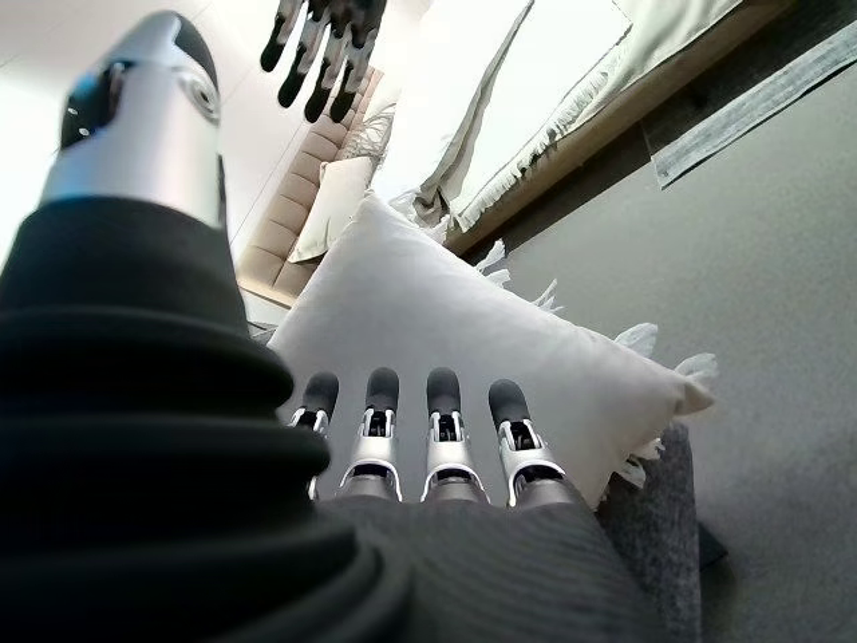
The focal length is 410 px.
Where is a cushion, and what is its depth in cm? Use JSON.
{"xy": [346, 177], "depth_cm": 225.9}
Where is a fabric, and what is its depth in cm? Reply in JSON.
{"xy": [564, 36], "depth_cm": 96.0}
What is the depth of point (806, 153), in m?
0.729
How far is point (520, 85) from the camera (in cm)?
106.6
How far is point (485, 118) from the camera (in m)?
1.172
